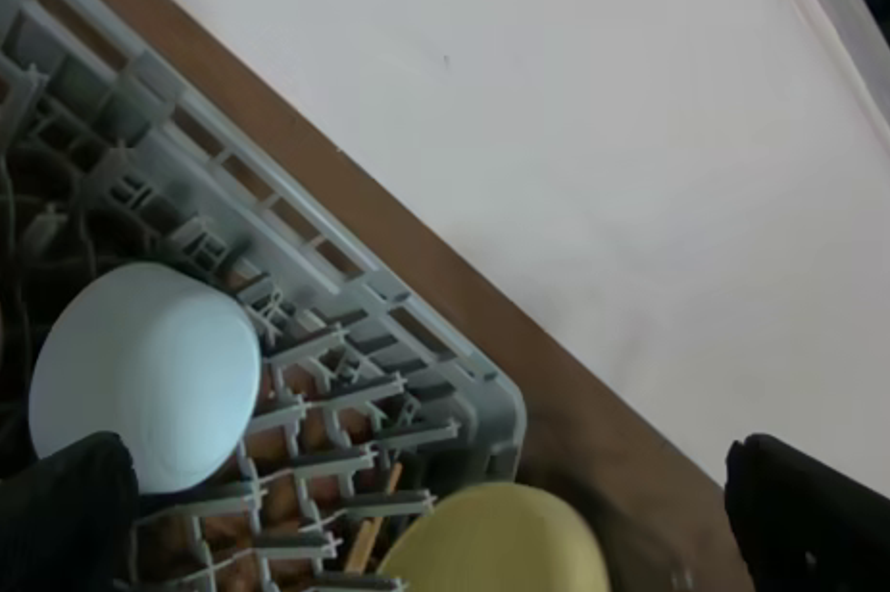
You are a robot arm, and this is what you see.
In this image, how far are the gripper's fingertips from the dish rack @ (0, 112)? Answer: 367 mm.
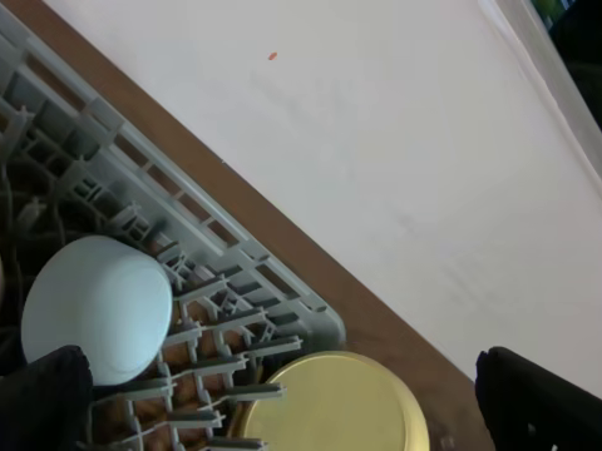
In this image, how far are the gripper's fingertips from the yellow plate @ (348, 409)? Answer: 323 mm.
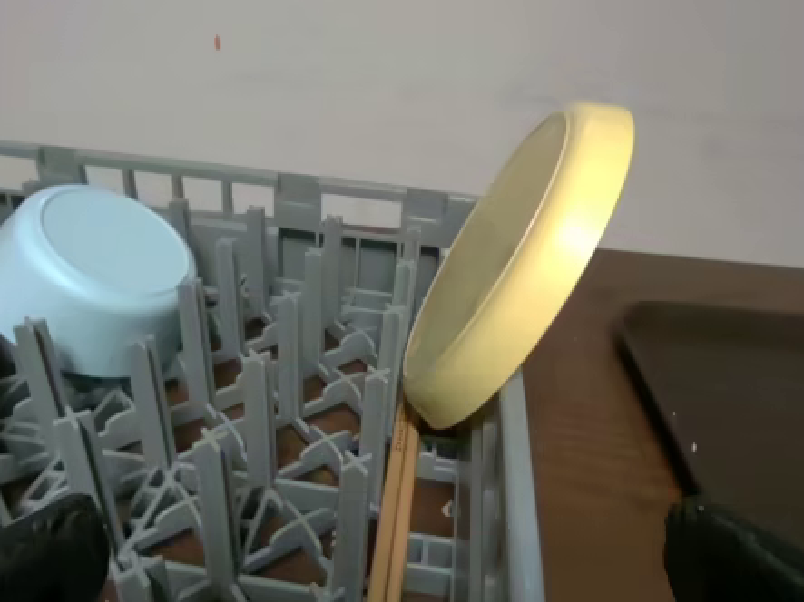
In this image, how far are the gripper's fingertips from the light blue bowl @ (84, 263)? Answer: 267 mm.
